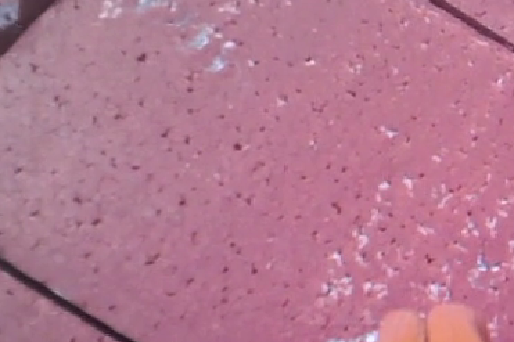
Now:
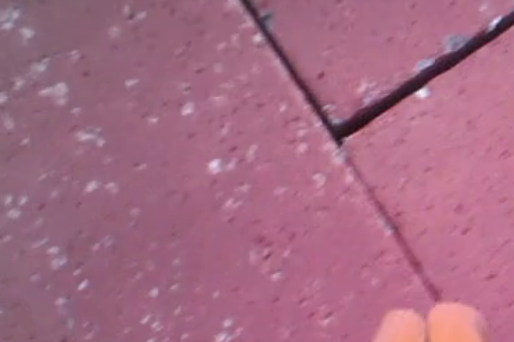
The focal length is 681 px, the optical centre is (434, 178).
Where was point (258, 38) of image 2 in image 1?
out of view
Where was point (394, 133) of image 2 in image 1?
out of view
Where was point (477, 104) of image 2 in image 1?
[61, 74]
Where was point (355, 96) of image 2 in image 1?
out of view
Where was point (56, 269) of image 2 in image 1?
out of view
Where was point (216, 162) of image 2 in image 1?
out of view
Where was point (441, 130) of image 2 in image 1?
[22, 119]
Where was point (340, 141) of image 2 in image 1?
out of view
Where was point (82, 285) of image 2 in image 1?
out of view
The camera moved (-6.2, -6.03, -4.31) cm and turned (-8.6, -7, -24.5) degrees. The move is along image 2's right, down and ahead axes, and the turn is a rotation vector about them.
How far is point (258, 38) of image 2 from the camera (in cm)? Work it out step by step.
Match in image 1: out of view, so can't triangulate
Estimated depth ≈ 20.6 cm
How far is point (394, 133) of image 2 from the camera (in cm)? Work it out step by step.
Match in image 1: out of view, so can't triangulate
Estimated depth ≈ 21.1 cm
